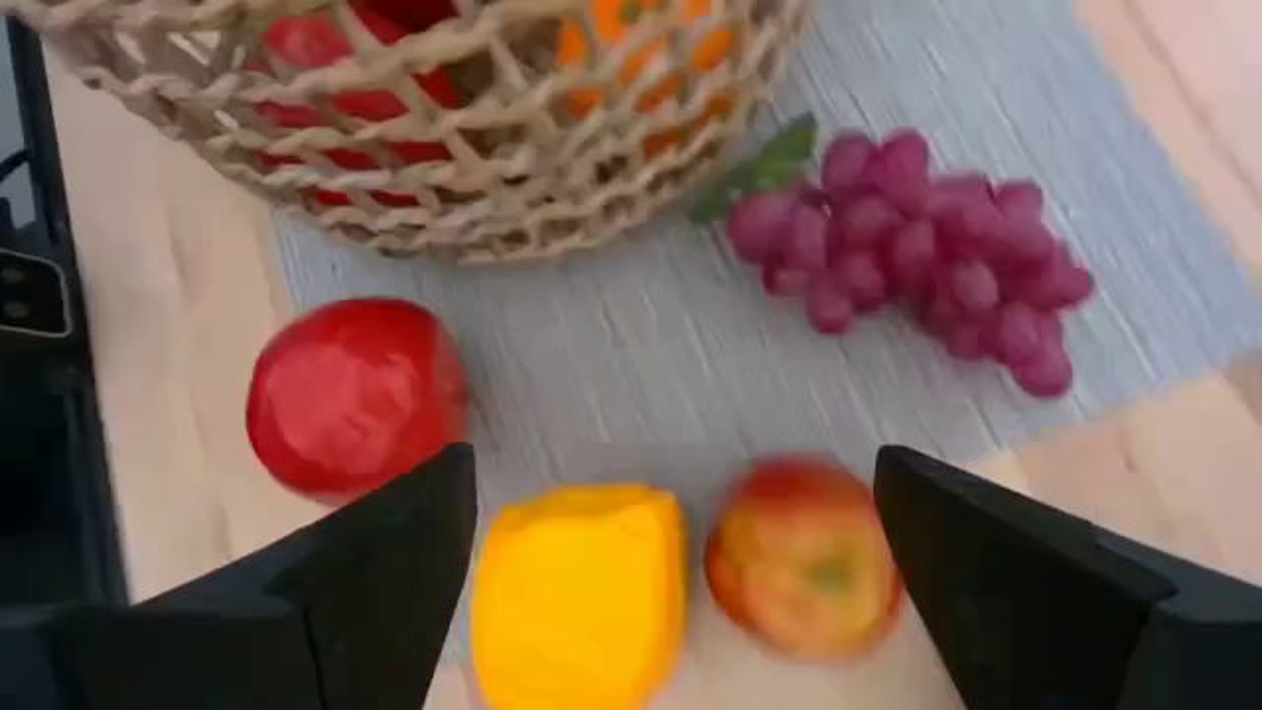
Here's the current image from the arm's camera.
To push the red fruit at column 357, row 383 closer to the red apple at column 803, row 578, which way in the camera image should the gripper shove it, right or left? right
If you rotated the image a full 360 degrees, which side of the red apple would the red fruit at column 357, row 383 be on, left or right? left
Sweeping upward from the bottom border of the picture, would the red apple be reached before the red fruit at column 357, row 383? yes
